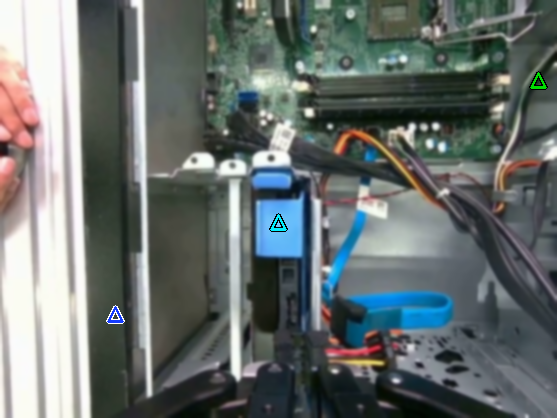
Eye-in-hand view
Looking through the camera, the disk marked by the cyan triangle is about 0.157 m away.
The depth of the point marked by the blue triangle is 0.152 m.
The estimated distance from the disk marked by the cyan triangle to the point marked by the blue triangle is 0.083 m.
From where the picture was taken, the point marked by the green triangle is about 0.262 m away.
